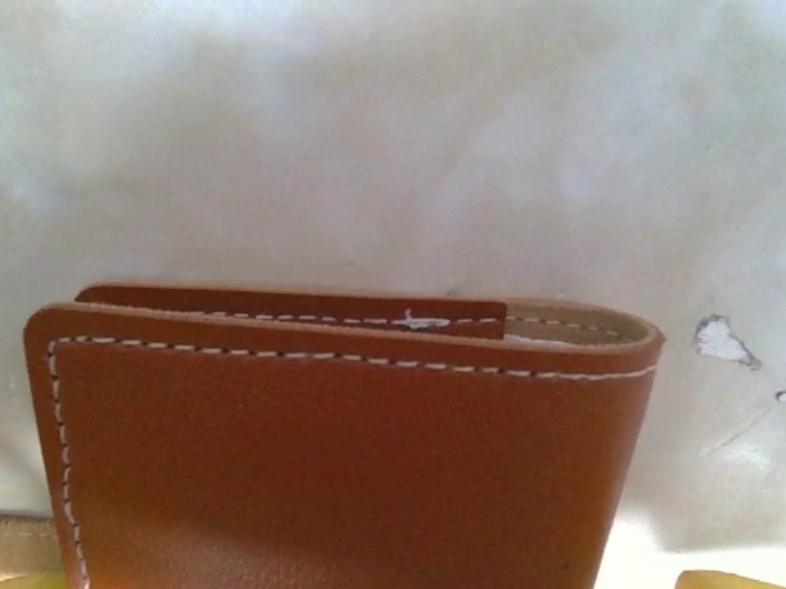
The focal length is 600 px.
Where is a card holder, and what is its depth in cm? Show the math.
Location: (335, 504)
Edge pixels: (54, 508), (613, 508)
Size in pixels = 613 - 54 = 559 px
True size: about 7.1 cm
Distance = focal length * true size / size in pixels = 600 * 7.1 / 559 = 7.6 cm
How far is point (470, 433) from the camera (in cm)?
6.8
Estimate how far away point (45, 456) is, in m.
0.074
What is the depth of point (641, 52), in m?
0.071
